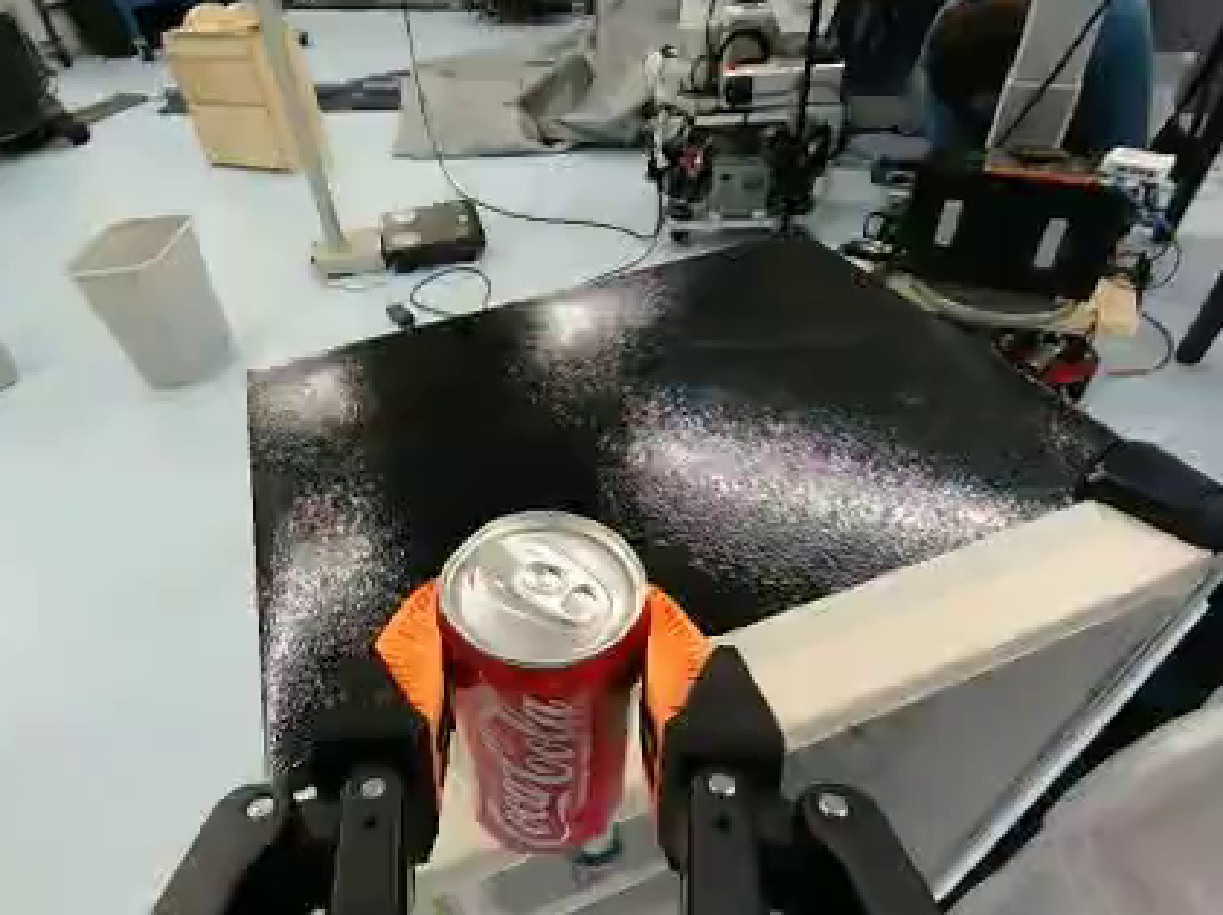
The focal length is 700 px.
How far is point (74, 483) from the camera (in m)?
1.72
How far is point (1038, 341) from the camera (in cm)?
134.3
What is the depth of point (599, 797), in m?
0.22
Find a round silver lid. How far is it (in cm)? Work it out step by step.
Pixel: (541, 588)
Endpoints: (440, 589), (646, 589)
Size in the image = 646 - 440 = 206 px
Actual size ~ 5.6 cm
Depth = focal length * actual size / size in the image = 700 * 5.6 / 206 = 19.0 cm
